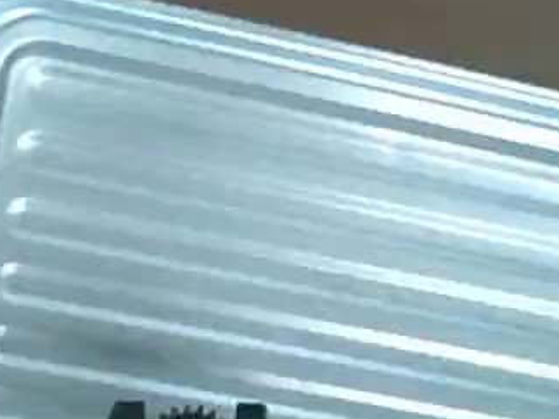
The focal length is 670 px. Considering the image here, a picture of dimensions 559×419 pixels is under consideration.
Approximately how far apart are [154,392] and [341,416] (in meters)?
0.06

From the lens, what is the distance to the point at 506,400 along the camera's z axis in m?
0.22

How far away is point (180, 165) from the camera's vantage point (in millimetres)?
200

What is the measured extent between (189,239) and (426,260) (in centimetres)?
7.4

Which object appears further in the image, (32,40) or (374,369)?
(374,369)

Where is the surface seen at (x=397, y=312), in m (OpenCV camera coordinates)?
(0.037, 0.032, 0.214)

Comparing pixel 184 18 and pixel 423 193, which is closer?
pixel 184 18

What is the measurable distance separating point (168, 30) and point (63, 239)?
69 mm

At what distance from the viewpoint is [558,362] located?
0.730ft

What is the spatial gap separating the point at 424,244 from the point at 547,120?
0.05m

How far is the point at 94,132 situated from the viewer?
0.641 ft

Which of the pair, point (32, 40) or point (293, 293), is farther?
point (293, 293)

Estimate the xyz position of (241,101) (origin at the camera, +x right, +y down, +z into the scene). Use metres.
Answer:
(-0.012, -0.032, 0.200)

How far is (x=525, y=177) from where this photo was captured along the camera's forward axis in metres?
0.21

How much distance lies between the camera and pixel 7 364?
200 millimetres

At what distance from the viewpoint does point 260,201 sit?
0.671 feet

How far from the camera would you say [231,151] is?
202 mm

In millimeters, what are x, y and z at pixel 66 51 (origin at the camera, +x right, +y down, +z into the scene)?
(-62, -46, 191)

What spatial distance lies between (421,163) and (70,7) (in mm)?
113

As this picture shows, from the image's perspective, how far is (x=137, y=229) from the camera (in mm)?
201

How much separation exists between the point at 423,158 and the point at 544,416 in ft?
0.31
